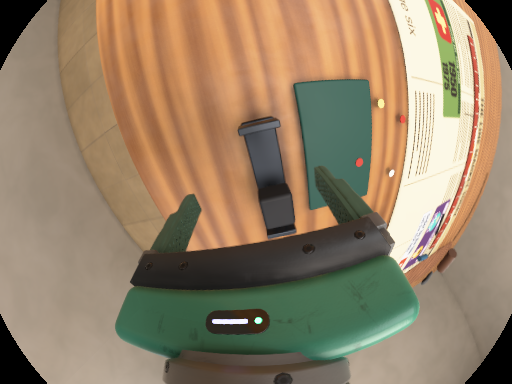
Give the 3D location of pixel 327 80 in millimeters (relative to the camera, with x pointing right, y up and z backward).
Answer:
(101, 157, -190)

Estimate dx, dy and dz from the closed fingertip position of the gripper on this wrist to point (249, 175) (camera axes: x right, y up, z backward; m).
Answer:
(-0.009, 0.025, -0.122)

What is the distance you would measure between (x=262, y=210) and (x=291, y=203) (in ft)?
0.13

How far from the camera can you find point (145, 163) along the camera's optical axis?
25.0 centimetres

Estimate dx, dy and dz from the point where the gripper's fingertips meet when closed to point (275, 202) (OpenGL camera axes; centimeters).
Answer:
(2.7, -1.6, -6.7)

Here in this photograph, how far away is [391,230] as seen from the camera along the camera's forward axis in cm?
37.7

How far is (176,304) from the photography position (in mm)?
45

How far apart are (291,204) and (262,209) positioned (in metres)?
0.04

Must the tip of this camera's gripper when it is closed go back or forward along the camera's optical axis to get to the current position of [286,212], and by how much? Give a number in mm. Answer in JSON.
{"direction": "forward", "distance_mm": 77}

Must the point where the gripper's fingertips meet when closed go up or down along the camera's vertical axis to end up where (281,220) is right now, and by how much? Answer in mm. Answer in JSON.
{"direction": "down", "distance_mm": 42}

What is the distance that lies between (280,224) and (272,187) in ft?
0.18

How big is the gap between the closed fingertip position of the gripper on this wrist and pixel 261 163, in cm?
9.7

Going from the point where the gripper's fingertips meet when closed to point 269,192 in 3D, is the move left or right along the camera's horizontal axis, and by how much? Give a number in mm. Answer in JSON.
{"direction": "right", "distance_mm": 20}

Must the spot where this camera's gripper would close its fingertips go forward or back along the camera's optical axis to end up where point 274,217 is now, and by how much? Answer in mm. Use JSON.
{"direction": "forward", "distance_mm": 80}

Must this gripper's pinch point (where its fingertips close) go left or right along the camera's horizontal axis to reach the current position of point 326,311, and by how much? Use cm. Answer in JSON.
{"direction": "right", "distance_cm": 2.0}

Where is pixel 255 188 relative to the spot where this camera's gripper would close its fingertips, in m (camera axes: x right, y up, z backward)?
(0.001, 0.004, -0.135)

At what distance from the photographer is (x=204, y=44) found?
165 mm

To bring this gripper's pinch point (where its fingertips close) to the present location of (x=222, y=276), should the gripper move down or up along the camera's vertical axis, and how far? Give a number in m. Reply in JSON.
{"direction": "down", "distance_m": 0.032}

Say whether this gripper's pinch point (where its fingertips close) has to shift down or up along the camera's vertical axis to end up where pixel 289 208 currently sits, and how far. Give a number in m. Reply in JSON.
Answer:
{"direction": "down", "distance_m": 0.024}

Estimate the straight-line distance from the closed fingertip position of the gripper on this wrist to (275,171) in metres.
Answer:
0.10
